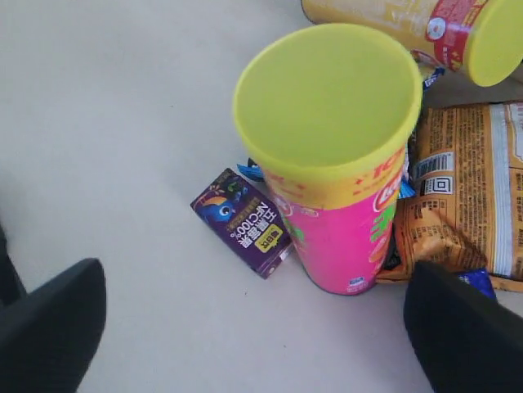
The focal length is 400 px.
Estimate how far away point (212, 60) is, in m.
0.497
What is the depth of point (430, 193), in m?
0.297
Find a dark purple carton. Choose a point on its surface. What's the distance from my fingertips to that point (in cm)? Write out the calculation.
Where the fingertips would meet: pixel (258, 285), depth ≈ 12.0 cm
Dark purple carton: pixel (243, 217), depth ≈ 33.9 cm
Ahead = object depth − fingertip depth = 33.9 − 12.0 = 21.9 cm
Right of the fingertips ≈ -1.3 cm
Down from the fingertips ≈ 0.1 cm
Straight-line distance = √(ahead² + right² + down²) = √(21.9² + (-1.3)² + 0.1²) = 21.9 cm
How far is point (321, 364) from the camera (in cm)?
30.1
